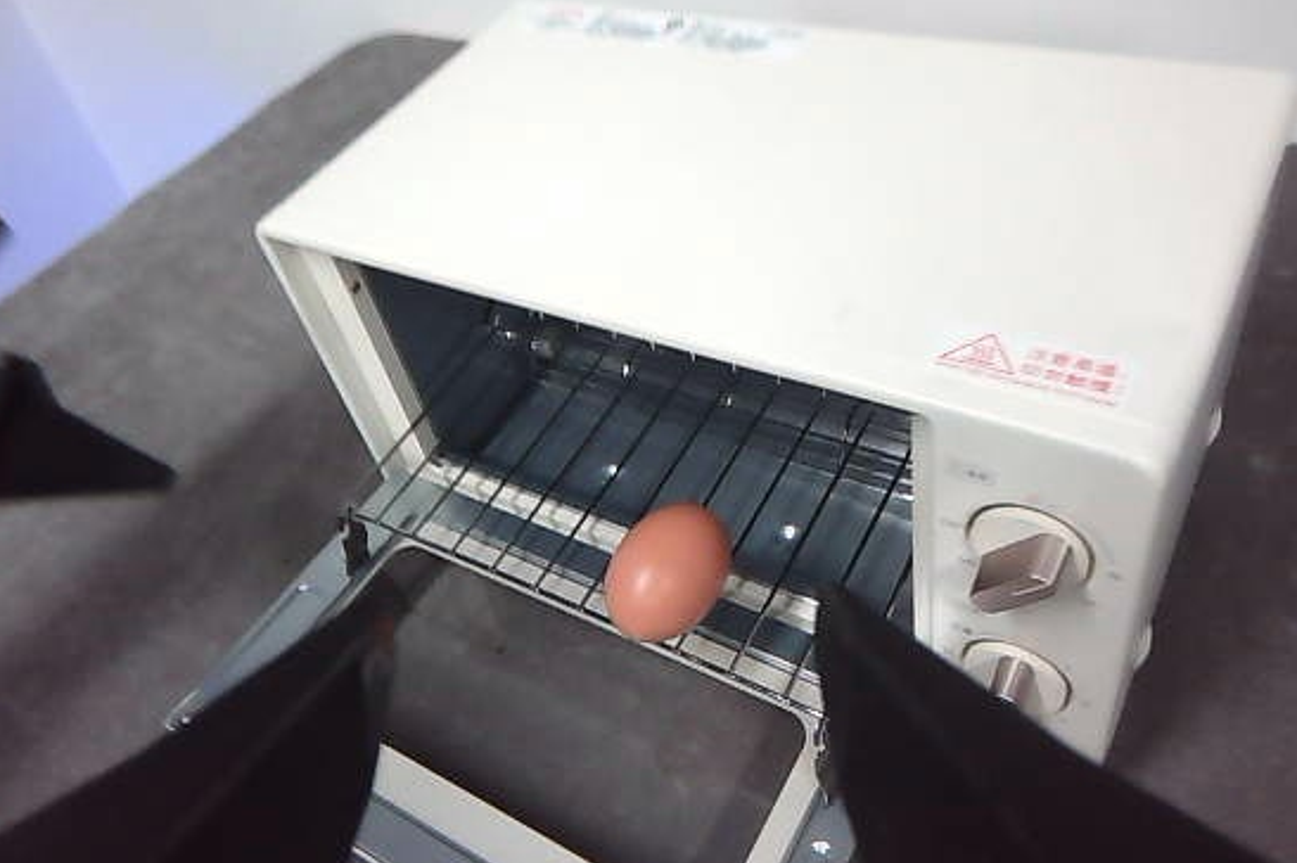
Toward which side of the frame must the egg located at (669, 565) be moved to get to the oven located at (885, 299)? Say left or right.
right
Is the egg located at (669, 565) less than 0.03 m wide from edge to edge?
no
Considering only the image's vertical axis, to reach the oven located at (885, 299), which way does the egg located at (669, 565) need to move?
up
